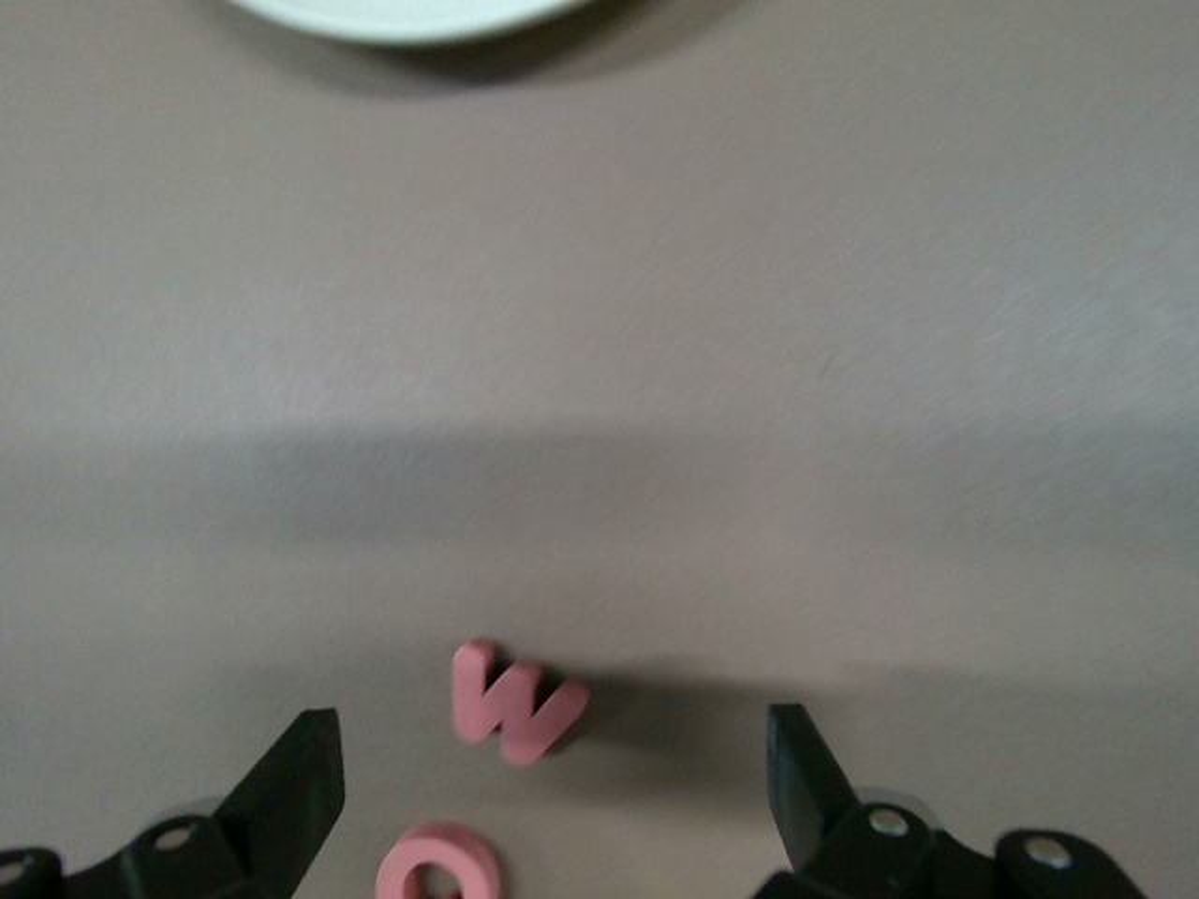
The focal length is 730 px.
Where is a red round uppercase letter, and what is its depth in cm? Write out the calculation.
Location: (441, 868)
Opposite edges: (383, 860), (499, 860)
Apparent size = 499 - 383 = 116 px
Physical size ≈ 3.1 cm
Distance = focal length × physical size / apparent size = 730 × 3.1 / 116 = 19.5 cm
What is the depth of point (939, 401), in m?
0.173
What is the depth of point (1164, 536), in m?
0.166
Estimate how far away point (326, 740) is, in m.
0.141
